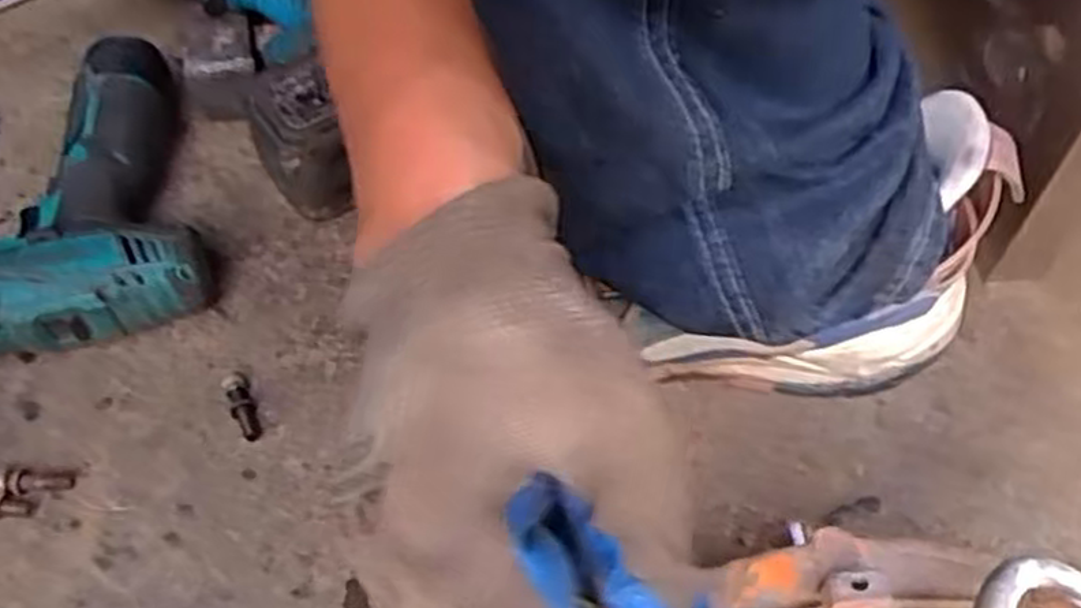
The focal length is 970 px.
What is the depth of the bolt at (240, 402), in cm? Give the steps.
Edges: (232, 372), (254, 443)
Real size: about 3.8 cm
Size in pixels = sqrt((254 - 232)^2 + (443 - 372)^2) = 74 px
Distance = focal length * real size / size in pixels = 970 * 3.8 / 74 = 49.8 cm
